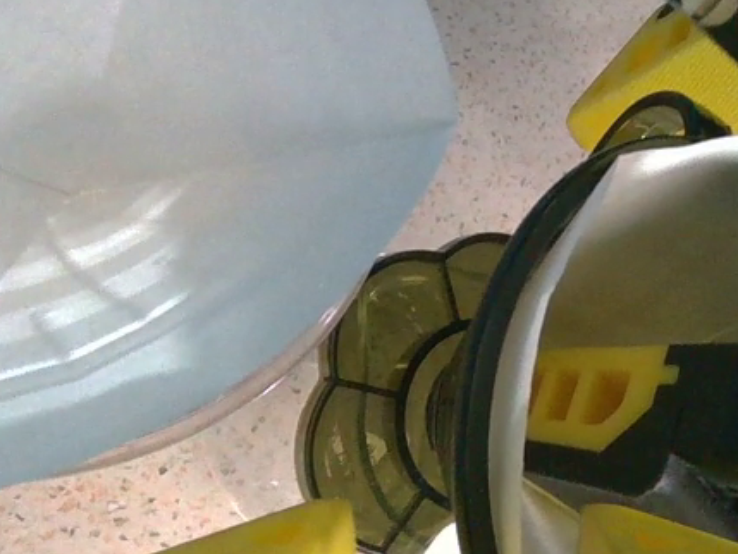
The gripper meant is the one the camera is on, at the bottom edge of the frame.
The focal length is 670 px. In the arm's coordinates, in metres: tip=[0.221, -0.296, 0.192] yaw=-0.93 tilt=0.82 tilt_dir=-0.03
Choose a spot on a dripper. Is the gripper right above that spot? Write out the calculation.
Dripper: at (406, 398)
Spot straight below the gripper: (464, 537)
Error right in the image ≈ 0.025 m (measured parallel to the ground, though from here the point appears left of the landing spot)
Error up in the image ≈ 0.017 m
Image right, in the arm's axes = (cos(yaw), sin(yaw)) = (cos(-0.93), sin(-0.93)) = (0.598, -0.802)
Image up, in the arm's axes = (-sin(yaw), cos(yaw)) = (0.802, 0.598)
Move = error right · image right + error up · image up = 0.025 · (0.598, -0.802) + 0.017 · (0.802, 0.598) = (0.029, -0.010) m
New position = tip + move = (0.221, -0.296) + (0.029, -0.010) = (0.250, -0.306) m
Length of the move = √(0.029² + (-0.010)²) = 0.031 m
Lined up (within 0.02 m)? 0.031 ≥ 0.02, so no
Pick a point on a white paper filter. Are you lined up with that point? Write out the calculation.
White paper filter: at (714, 248)
Spot straight below the gripper: (464, 537)
Error right in the image ≈ 0.052 m
Error up in the image ≈ 0.046 m
Image right, in the arm's axes = (cos(yaw), sin(yaw)) = (cos(-0.93), sin(-0.93)) = (0.598, -0.802)
Image up, in the arm's axes = (-sin(yaw), cos(yaw)) = (0.802, 0.598)
Move = error right · image right + error up · image up = 0.052 · (0.598, -0.802) + 0.046 · (0.802, 0.598) = (0.068, -0.014) m
New position = tip + move = (0.221, -0.296) + (0.068, -0.014) = (0.289, -0.310) m
Length of the move = √(0.068² + (-0.014)²) = 0.069 m
Lined up (within 0.02 m)? 0.069 ≥ 0.02, so no
